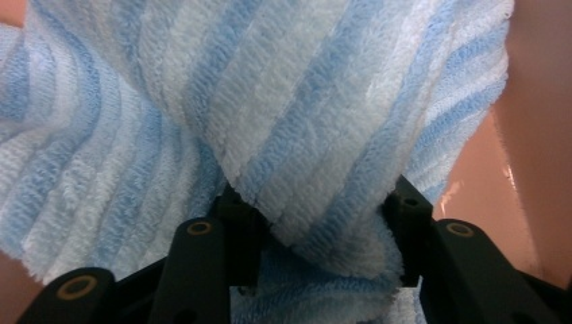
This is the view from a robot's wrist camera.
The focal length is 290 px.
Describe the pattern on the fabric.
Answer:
It has alternating light blue and white stripes.
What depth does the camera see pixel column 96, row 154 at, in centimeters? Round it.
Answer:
approx. 9 cm
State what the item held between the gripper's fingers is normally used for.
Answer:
It is normally used for wiping or drying things.
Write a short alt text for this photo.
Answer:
A black robotic gripper pinches a blue and white striped cloth above a pinkish-orange surface.
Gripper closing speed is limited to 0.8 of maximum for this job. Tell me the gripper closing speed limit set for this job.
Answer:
0.8 of maximum
